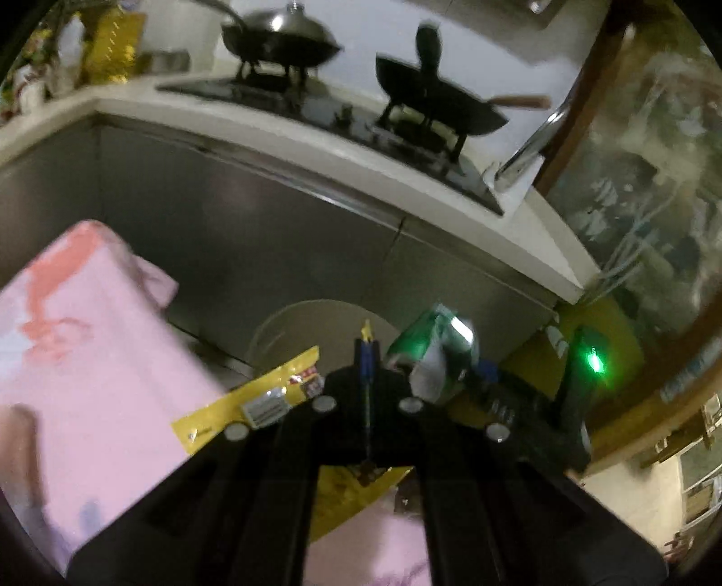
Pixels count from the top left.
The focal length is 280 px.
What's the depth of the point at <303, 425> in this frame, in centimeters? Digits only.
7.2
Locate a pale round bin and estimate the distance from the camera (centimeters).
<315, 325>, 38.5 centimetres
